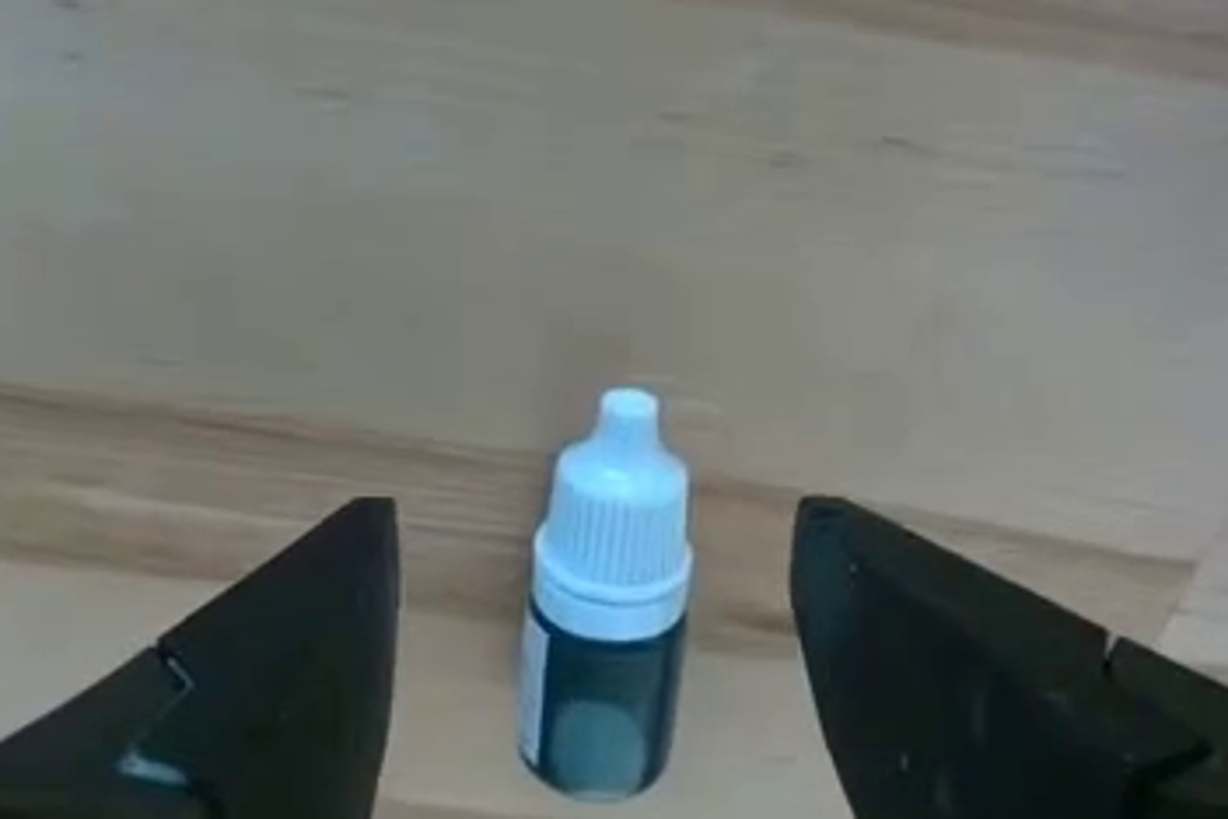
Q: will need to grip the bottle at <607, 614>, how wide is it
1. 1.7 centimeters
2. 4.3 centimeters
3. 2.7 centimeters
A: 1. 1.7 centimeters
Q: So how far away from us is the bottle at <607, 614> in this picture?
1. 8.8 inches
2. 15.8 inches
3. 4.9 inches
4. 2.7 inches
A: 3. 4.9 inches
